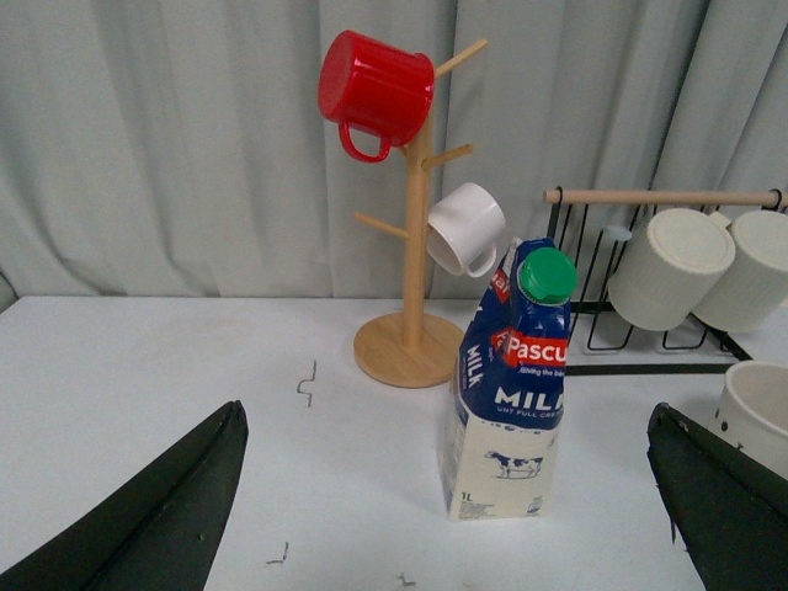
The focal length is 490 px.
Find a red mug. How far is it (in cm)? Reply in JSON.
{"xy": [376, 89], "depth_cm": 35.7}
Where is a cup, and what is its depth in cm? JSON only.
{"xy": [466, 222], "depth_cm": 46.5}
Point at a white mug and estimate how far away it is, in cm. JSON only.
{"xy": [754, 288], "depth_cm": 43.8}
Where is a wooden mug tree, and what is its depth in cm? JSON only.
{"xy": [406, 347], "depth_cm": 52.5}
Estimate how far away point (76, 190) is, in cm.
52.9
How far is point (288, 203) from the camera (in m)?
0.54
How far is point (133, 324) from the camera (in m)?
0.58
